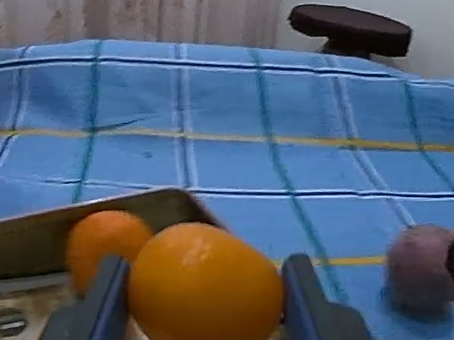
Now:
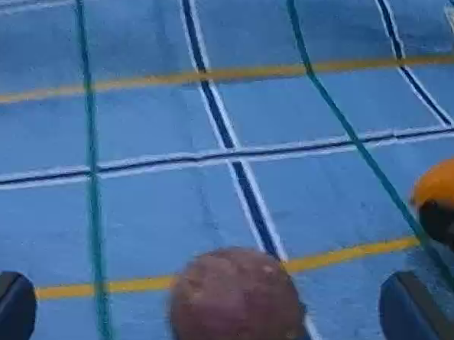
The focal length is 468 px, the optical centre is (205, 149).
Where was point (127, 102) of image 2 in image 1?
[301, 153]
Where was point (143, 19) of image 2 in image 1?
[307, 94]
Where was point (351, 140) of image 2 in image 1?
out of view
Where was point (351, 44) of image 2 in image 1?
[448, 132]
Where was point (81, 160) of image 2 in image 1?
[279, 186]
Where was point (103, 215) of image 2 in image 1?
[309, 220]
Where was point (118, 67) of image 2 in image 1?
[291, 127]
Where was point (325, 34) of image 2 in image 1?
[431, 122]
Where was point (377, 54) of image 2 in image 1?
out of view
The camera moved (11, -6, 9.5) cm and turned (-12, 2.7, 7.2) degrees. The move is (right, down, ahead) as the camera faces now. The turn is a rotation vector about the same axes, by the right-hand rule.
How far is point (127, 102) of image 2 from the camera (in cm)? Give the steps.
Same point in image 1: (301, 153)
Lens distortion: small
Corrected for the turn = (301, 153) rotated by (12, -2.7, -7.2) degrees = (274, 43)
Shift in x = 274 - 127 = 147 px
Pixels from centre = 274 - 205 = 69 px
Depth = (focal length * move right - pixels from centre * move ahead) / shift = (468 * 11 - 69 * 9.5) / 147 = (5148 - 655.5) / 147 = 4492.5 / 147 = 30.6 cm
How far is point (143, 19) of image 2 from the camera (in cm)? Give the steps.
Same point in image 1: (307, 94)
Lens distortion: too large to triangulate
Depth ~ 32.6 cm
